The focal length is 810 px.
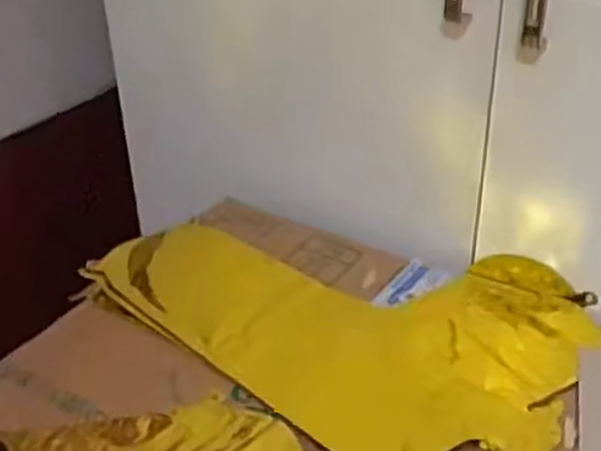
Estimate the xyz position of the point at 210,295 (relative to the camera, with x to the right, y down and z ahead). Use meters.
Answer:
(-0.077, 0.059, 0.706)

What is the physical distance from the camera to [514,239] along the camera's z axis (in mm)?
691

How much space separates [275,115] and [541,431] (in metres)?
0.518

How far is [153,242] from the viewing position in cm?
79.6

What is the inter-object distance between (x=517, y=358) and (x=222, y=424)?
236 mm

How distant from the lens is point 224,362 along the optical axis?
0.636m

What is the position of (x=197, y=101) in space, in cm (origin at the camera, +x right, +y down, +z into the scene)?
(-12.3, -14.8, 97.7)

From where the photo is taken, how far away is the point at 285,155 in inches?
38.09

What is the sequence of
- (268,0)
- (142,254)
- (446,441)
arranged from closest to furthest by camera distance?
(446,441), (142,254), (268,0)

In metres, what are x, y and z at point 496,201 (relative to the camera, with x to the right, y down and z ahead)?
(0.168, -0.021, 0.687)

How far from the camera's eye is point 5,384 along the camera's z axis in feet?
2.086

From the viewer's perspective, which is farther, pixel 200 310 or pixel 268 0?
pixel 268 0

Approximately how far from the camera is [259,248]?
76.6 cm

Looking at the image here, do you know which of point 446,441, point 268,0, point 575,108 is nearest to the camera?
point 446,441

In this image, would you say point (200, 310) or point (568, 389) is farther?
point (200, 310)

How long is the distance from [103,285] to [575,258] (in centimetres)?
41.6

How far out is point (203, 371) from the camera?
636 millimetres

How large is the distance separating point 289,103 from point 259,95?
1.46 inches

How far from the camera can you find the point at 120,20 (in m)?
0.943

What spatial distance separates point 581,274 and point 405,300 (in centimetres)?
15.6

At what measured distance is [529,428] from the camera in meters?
0.567

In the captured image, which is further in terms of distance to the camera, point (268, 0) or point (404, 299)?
point (268, 0)

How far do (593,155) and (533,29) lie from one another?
0.175 meters
